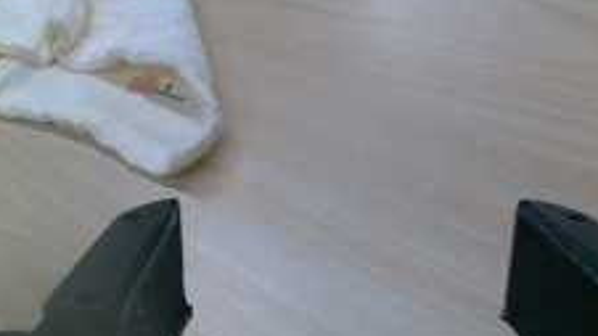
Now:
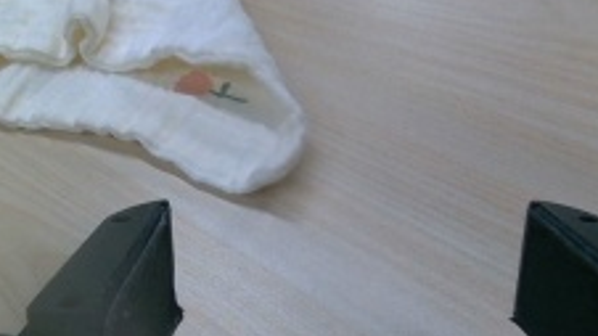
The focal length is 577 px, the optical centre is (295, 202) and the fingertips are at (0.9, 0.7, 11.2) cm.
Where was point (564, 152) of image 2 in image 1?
[534, 165]
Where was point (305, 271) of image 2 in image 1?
[291, 286]
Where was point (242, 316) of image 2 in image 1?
[232, 331]
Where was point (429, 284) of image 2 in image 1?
[408, 295]
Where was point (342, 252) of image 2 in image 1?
[324, 266]
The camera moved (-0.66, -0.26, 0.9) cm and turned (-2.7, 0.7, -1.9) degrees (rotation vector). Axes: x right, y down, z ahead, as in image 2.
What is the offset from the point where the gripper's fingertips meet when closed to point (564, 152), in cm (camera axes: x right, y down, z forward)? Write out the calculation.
Same point in image 1: (534, 165)
Lens distortion: small
Without the rotation = (534, 165) rotated by (2.7, -0.7, 1.9) degrees = (528, 146)
Parallax in x = 528 - 564 = -36 px
Pixels from centre = 528 - 295 = 233 px
Depth = (focal length * move right - pixels from centre * move ahead) / parallax = (577 * (-0.66) - 233 * 0.9) / (-36) = (-380.82 - 209.7) / (-36) = -590.52 / (-36) = 16.4 cm
Right of the camera = (x - centre x) * depth / focal length = (564 - 295) * 16.4 / 577 = 7.6 cm
Down from the camera = (y - centre y) * depth / focal length = (152 - 202) * 16.4 / 577 = -1.4 cm
From the fingertips = (right, down, depth) - fingertips = (7.6, -1.4, 16.4) - (0.9, 0.7, 11.2) = (6.7, -2.1, 5.2) cm
Would closing now pinch that exact spot? no
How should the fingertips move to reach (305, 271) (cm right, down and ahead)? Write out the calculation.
Same point in image 1: (291, 286)
Lens distortion: small
Without the rotation = (291, 286) rotated by (2.7, -0.7, 1.9) degrees = (282, 258)
Parallax in x = 282 - 305 = -23 px
Pixels from centre = 282 - 295 = -13 px
Depth = (focal length * move right - pixels from centre * move ahead) / parallax = (577 * (-0.66) - (-13) * 0.9) / (-23) = (-380.82 - (-11.7)) / (-23) = -369.12 / (-23) = 16.0 cm
Right of the camera = (x - centre x) * depth / focal length = (305 - 295) * 16.0 / 577 = 0.3 cm
Down from the camera = (y - centre y) * depth / focal length = (271 - 202) * 16.0 / 577 = 1.9 cm
From the fingertips = (right, down, depth) - fingertips = (0.3, 1.9, 16.0) - (0.9, 0.7, 11.2) = (-0.6, 1.2, 4.8) cm
Would closing now pinch that exact spot? no
